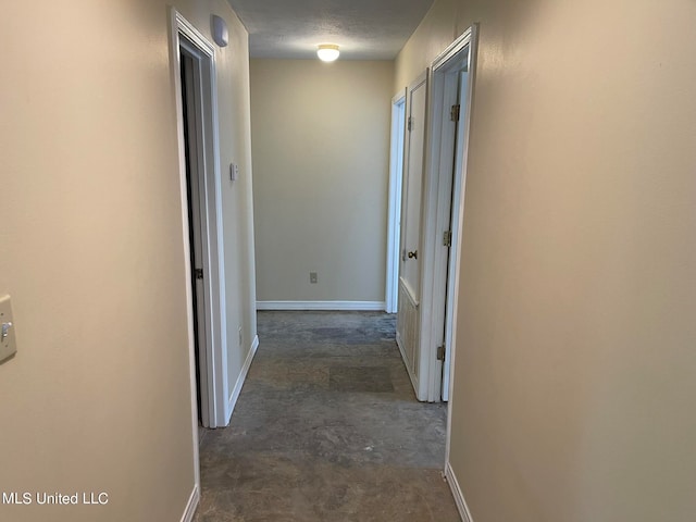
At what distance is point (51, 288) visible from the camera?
3.33 ft

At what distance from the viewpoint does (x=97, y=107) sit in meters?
1.20

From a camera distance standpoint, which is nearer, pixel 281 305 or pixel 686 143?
pixel 686 143

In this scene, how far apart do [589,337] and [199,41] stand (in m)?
2.00

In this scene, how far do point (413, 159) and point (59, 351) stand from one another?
2.79 meters

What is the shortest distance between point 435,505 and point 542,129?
5.62 feet

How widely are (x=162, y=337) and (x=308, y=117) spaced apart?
3347 mm

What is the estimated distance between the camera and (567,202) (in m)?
1.16

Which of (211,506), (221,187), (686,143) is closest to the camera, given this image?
(686,143)

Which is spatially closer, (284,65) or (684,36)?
(684,36)

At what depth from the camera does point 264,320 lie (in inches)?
184

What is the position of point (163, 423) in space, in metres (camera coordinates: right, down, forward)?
(-0.67, 0.59, 1.73)

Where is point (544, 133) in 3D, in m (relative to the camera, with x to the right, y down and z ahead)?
(0.53, -0.35, 1.29)

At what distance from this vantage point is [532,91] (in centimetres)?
137

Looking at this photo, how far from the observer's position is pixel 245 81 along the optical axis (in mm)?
3369

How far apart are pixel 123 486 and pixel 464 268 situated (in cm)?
148

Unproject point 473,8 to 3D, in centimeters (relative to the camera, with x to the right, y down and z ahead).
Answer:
(52, -105, 199)

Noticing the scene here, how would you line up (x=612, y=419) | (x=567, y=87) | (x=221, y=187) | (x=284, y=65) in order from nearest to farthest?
(x=612, y=419), (x=567, y=87), (x=221, y=187), (x=284, y=65)

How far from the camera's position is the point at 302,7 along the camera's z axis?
284cm

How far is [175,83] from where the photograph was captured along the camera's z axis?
177 cm

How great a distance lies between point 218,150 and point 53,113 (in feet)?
4.94

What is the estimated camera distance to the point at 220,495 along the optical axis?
2215 mm
